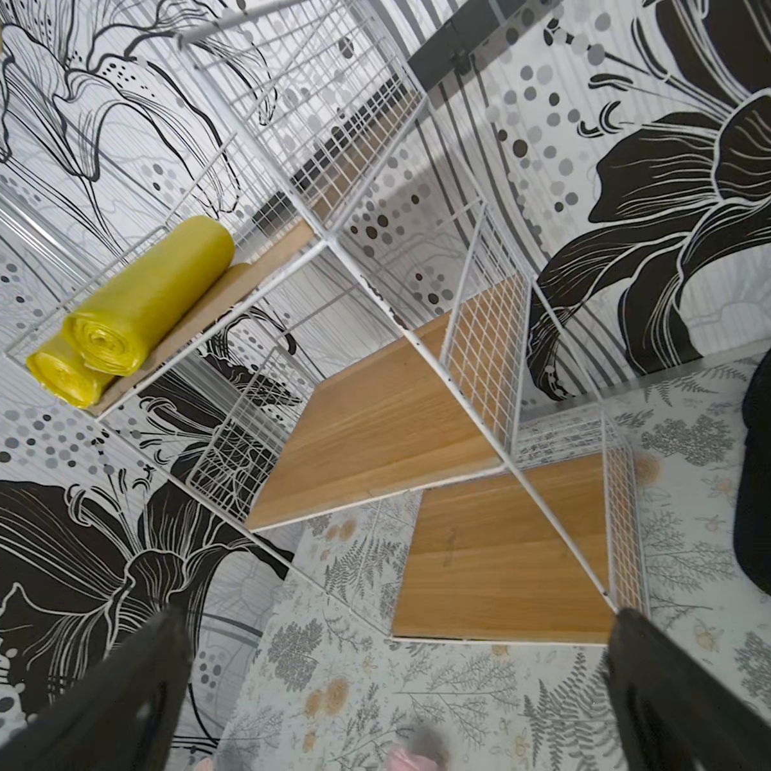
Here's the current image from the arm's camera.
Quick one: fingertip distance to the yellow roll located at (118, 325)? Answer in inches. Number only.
10.1
